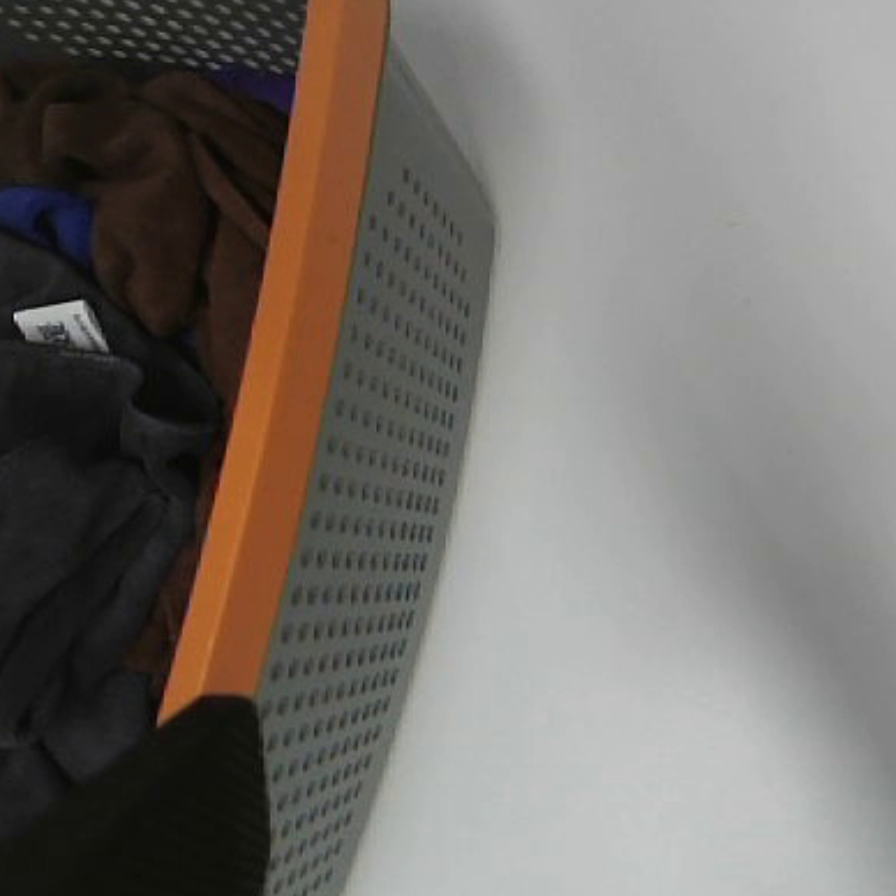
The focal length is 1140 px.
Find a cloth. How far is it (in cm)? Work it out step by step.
Location: (174, 155)
Edge pixels: (94, 262), (237, 92)
Size in pixels = √((237 - 94)² + (262 - 92)²) = 222 px
True size ≈ 8.1 cm
Distance = focal length · true size / size in pixels = 1140 · 8.1 / 222 = 41.6 cm
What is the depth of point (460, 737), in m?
0.44
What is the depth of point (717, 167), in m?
0.44
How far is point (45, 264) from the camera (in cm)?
40.2
